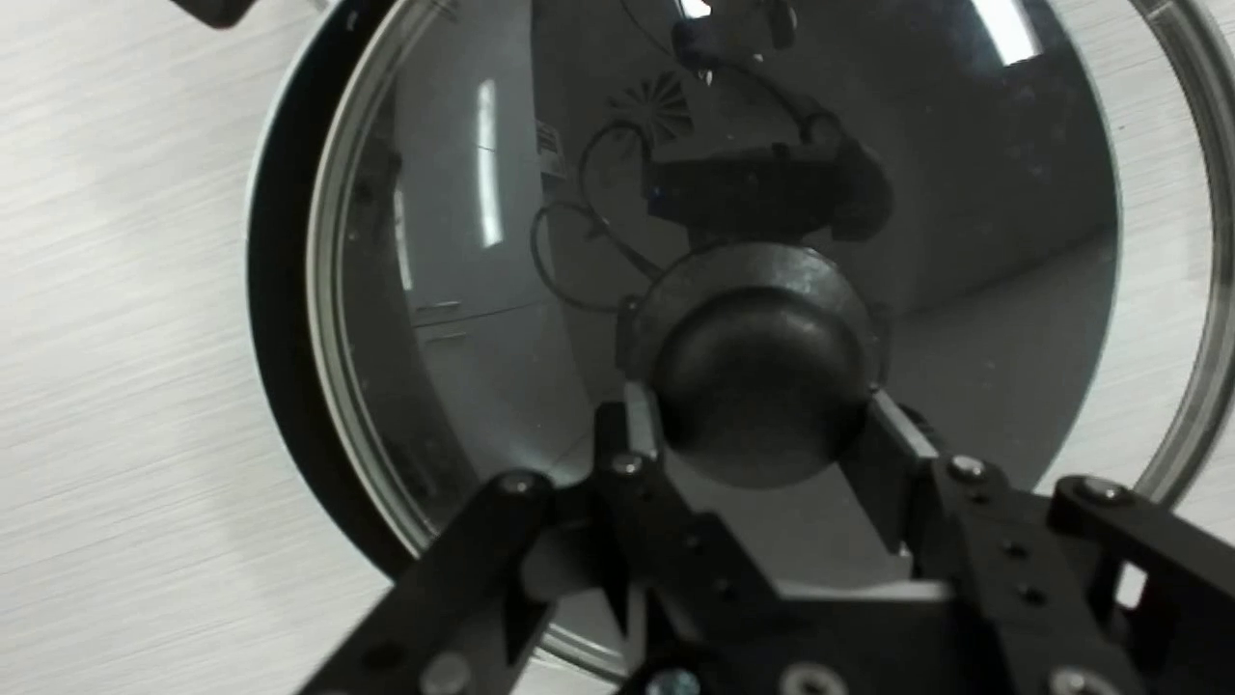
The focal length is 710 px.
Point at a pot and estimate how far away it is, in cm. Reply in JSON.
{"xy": [284, 319], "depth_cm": 19.9}
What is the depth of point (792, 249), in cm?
16.0
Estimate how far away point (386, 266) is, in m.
0.207
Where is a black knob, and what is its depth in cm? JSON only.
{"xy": [762, 356], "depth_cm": 14.5}
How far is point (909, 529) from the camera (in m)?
0.134
